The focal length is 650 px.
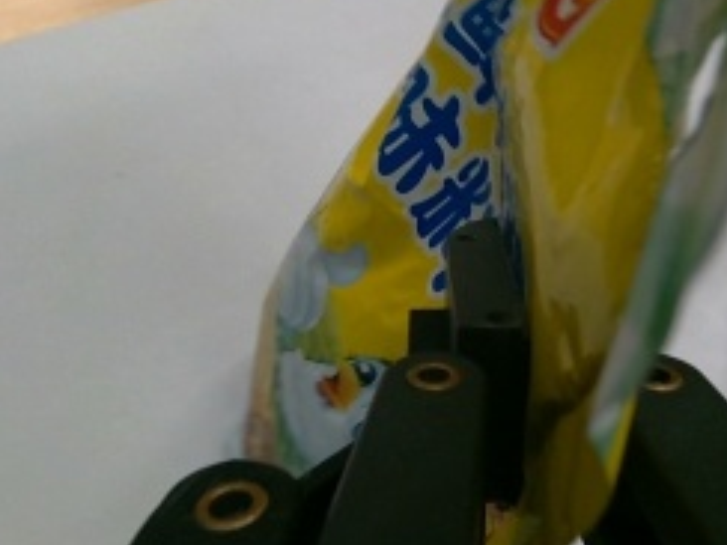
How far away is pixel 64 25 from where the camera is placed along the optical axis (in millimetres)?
275

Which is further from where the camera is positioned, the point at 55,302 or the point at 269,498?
the point at 55,302

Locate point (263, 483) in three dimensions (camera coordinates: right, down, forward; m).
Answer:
(-0.009, 0.020, 0.062)

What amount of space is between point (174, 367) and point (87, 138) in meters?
0.097

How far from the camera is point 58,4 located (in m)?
0.304

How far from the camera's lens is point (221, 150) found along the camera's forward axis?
0.261 m

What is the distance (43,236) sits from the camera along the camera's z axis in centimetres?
22.6

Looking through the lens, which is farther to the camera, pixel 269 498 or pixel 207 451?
pixel 207 451

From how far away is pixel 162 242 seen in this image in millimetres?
235

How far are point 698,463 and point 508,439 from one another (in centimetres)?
2.9

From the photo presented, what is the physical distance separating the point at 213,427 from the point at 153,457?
19 mm

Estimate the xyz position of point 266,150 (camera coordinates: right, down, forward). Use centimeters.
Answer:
(-3.8, -4.9, 26.6)

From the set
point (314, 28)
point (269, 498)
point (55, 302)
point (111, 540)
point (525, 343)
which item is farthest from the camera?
point (314, 28)

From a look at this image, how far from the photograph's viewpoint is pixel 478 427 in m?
0.066

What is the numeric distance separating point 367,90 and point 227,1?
0.252ft

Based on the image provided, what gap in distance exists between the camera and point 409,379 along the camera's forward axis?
0.075m

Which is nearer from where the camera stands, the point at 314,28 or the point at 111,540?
the point at 111,540

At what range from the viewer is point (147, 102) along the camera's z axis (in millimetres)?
265

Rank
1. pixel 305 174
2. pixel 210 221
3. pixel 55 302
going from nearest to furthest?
1. pixel 55 302
2. pixel 210 221
3. pixel 305 174

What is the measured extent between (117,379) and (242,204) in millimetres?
78

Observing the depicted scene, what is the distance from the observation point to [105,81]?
0.265m

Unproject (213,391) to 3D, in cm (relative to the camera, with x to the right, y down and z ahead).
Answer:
(-4.7, 3.8, 21.3)

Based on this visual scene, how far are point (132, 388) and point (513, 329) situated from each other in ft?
0.517
